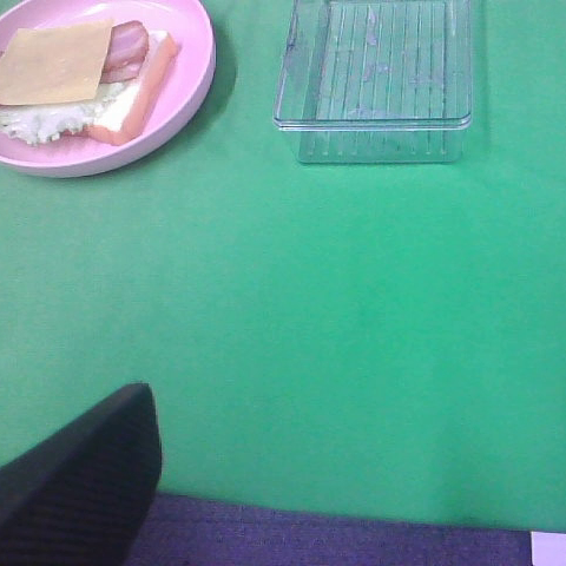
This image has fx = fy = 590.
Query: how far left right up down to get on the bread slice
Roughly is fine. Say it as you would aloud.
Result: Left by seventeen centimetres and up by one centimetre
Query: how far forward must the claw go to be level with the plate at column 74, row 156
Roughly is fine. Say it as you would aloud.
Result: Thirty-four centimetres
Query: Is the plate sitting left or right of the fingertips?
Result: Left
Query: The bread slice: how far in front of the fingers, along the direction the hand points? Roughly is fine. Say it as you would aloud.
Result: Thirty-four centimetres
